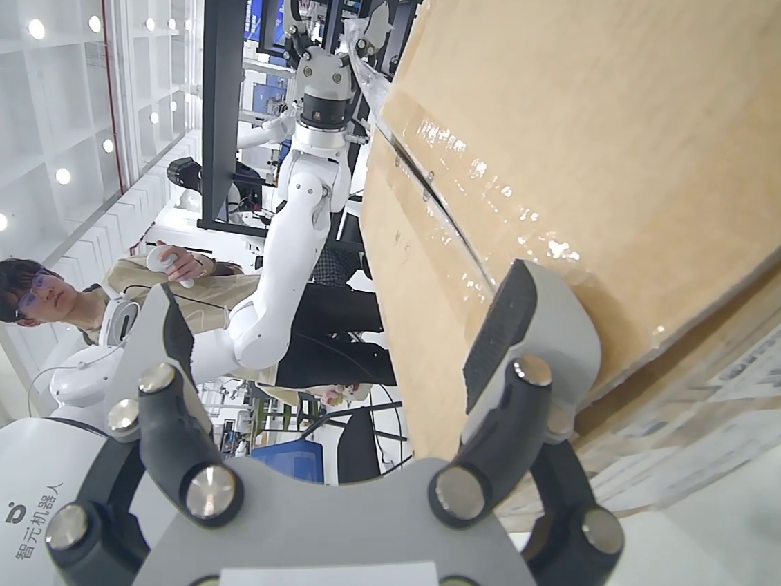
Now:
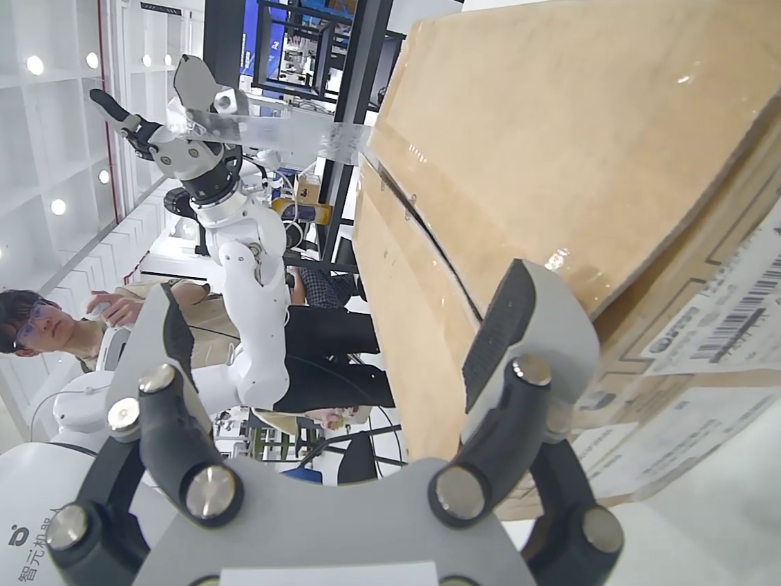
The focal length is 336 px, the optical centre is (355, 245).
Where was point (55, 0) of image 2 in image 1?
out of view
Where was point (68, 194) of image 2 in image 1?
[73, 163]
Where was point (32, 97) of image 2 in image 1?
[35, 62]
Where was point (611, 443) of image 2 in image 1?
[645, 465]
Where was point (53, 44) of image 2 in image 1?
[55, 7]
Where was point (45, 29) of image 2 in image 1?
out of view
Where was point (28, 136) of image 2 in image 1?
[31, 103]
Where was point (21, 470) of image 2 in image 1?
[19, 444]
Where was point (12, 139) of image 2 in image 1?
[15, 105]
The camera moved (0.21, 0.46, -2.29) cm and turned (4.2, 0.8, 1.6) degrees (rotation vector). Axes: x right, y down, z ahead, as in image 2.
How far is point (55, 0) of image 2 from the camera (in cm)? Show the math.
In image 1: out of view, so can't triangulate
Estimated depth ≈ 359.8 cm
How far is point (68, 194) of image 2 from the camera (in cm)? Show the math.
In image 1: (73, 163)
Lens distortion: too large to triangulate
Estimated depth ≈ 429.5 cm
